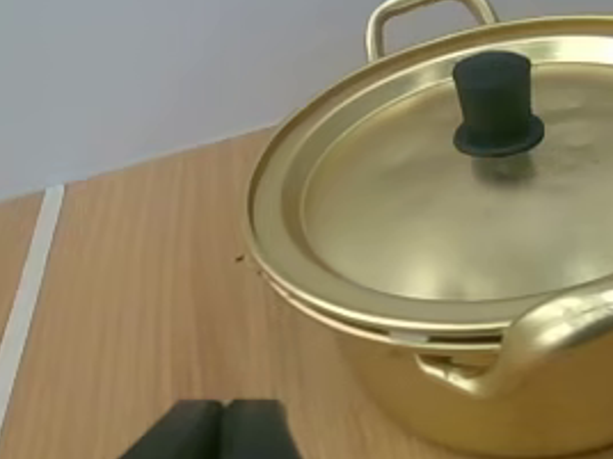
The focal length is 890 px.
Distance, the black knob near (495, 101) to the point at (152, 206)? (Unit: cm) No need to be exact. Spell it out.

Twenty-four centimetres.

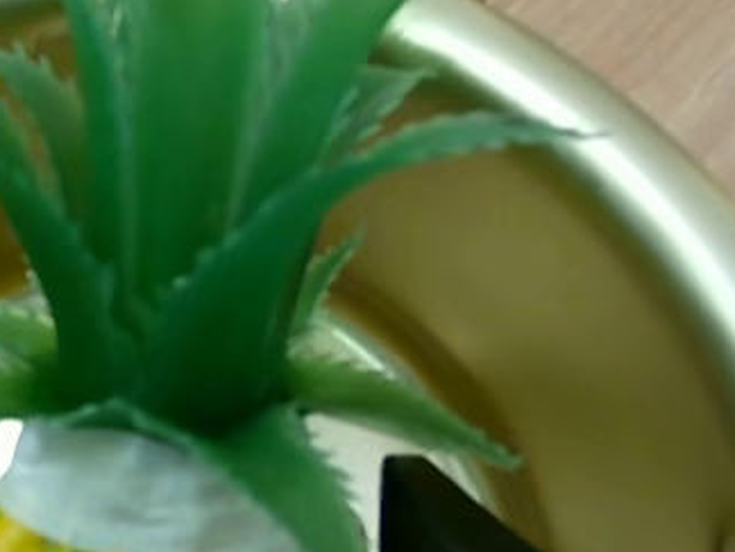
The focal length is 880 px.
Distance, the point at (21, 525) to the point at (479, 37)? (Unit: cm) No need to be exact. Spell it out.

Eight centimetres.

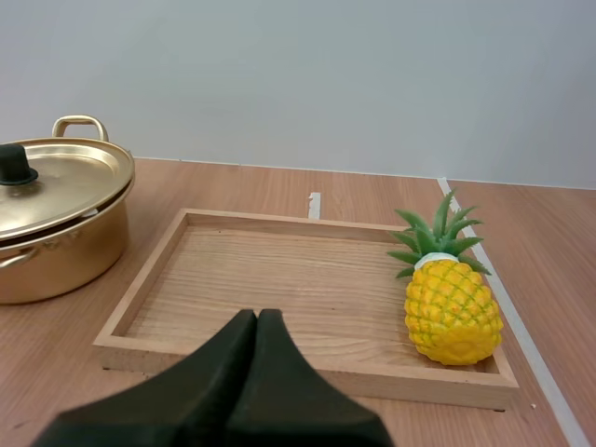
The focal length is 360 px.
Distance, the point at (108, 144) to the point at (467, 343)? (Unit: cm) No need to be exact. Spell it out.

Thirty-four centimetres.

